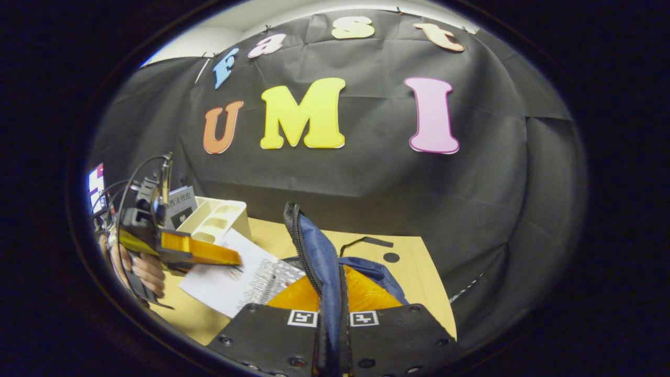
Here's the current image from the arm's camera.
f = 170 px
Query: The surface at 447,169 closer than 0.2 meters to the lens?
Result: No
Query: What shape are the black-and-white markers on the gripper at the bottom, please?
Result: The markers are square.
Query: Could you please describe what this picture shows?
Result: A fisheye view shows a gripper holding a dark blue zippered item over a wooden table, with another gripper at the left and colorful letters on a black cloth backdrop.
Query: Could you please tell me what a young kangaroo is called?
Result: A joey.
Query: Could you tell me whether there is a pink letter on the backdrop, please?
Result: Yes, there is.
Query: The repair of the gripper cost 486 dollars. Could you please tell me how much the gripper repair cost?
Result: The gripper repair cost 486 dollars.
